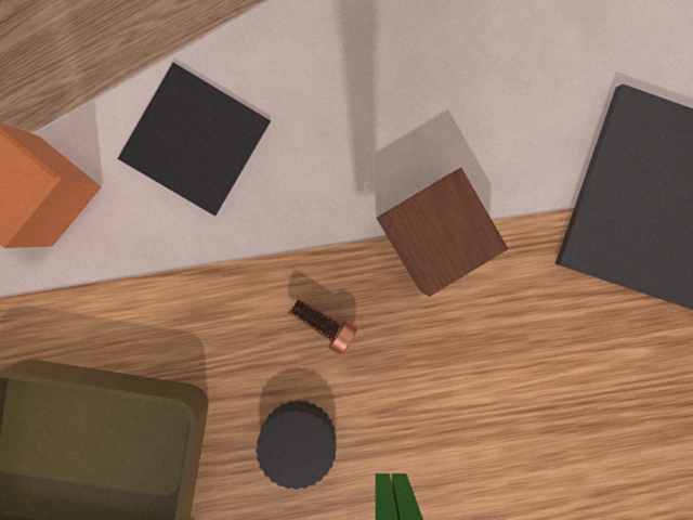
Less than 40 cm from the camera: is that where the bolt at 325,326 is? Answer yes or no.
yes
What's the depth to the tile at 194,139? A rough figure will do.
22 cm
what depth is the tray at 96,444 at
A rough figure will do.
22 cm
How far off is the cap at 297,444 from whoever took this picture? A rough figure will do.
22 cm
